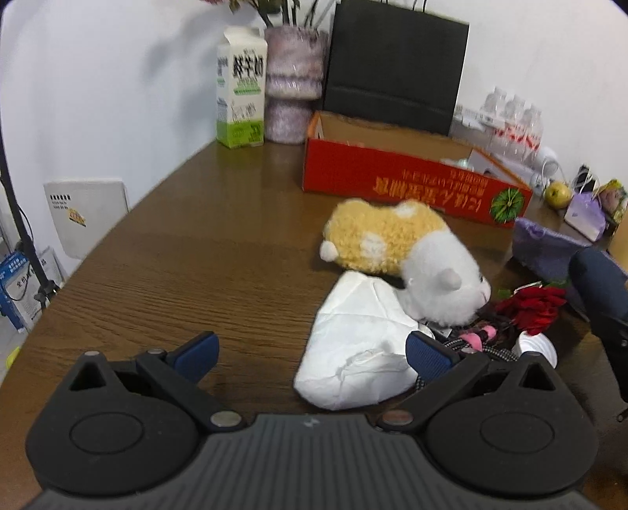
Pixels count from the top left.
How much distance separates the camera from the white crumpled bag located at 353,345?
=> 16.5 cm.
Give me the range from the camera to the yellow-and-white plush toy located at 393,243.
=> The yellow-and-white plush toy located at 393,243 sits about 21.0 cm away.
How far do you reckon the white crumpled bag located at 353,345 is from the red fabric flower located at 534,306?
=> Estimated: 13.9 cm.
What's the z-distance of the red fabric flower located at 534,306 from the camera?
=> Approximately 16.7 cm.
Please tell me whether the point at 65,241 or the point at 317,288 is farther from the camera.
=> I'd go with the point at 65,241.
